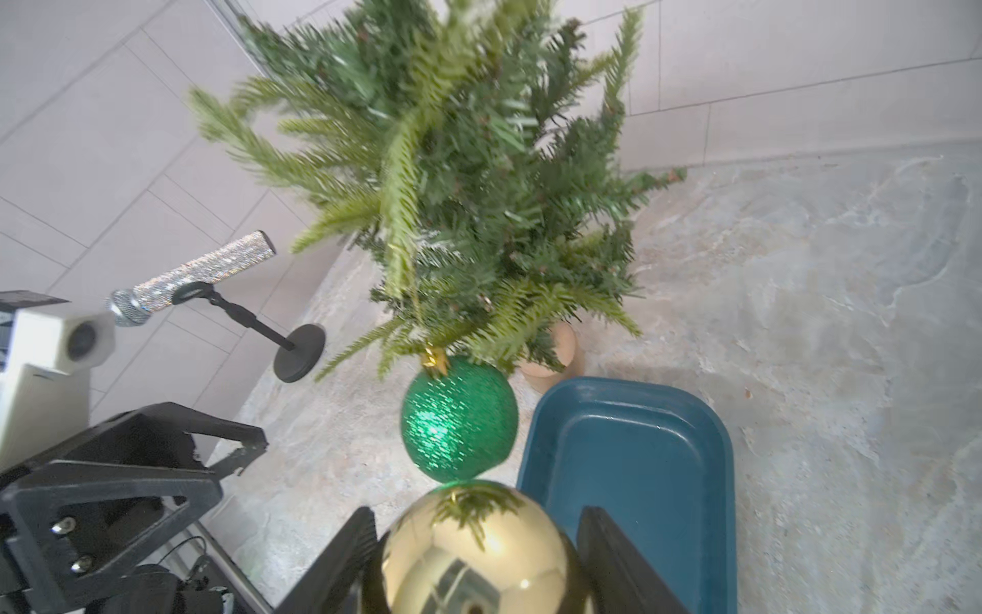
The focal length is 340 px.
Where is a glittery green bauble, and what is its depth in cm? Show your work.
Location: (458, 408)
Edges: (404, 444), (513, 392)
Span in the image = sqrt((513 - 404)^2 + (444 - 392)^2) = 121 px
True span ≈ 5.3 cm
Distance from the camera = focal length * true span / span in the image = 340 * 5.3 / 121 = 14.9 cm
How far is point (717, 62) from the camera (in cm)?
41.7
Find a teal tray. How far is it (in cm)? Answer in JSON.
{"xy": [629, 448], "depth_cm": 35.8}
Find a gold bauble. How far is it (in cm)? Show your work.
Location: (475, 555)
Edges: (384, 547), (570, 547)
Span in the image = 570 - 384 = 186 px
True span ≈ 4.5 cm
Distance from the camera = focal length * true span / span in the image = 340 * 4.5 / 186 = 8.2 cm
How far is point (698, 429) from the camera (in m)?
0.315
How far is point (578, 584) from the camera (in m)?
0.076
